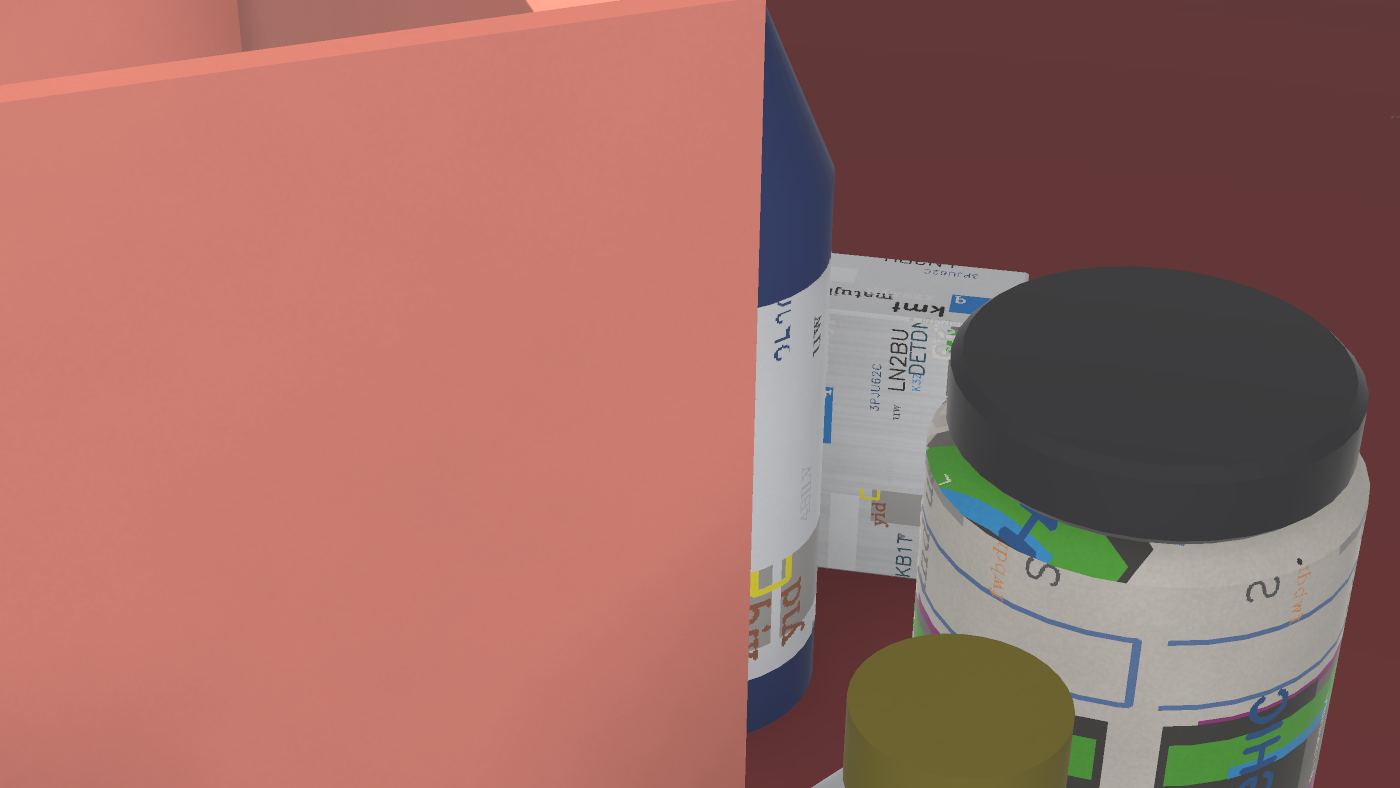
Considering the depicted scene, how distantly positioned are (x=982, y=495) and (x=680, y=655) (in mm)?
66

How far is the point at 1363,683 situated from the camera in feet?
1.734

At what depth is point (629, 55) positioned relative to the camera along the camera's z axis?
294mm

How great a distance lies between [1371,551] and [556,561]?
306mm

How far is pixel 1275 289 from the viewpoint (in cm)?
68.7

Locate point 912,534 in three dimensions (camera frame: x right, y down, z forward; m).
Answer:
(0.051, 0.034, 0.553)

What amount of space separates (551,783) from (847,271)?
21.7 cm

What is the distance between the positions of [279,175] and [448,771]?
0.103 m

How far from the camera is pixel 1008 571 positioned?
14.99 inches

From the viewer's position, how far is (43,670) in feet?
1.011

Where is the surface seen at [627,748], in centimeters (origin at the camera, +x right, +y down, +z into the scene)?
(-1.1, 5.4, 35.4)

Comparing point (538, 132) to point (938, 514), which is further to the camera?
point (938, 514)

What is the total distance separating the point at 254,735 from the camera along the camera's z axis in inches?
12.85

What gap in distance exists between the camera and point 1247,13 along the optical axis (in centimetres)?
87.0

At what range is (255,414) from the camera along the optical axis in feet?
0.986

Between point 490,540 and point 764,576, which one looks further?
point 764,576

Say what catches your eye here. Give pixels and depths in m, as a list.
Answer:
- jar [1153,516]: 0.366 m
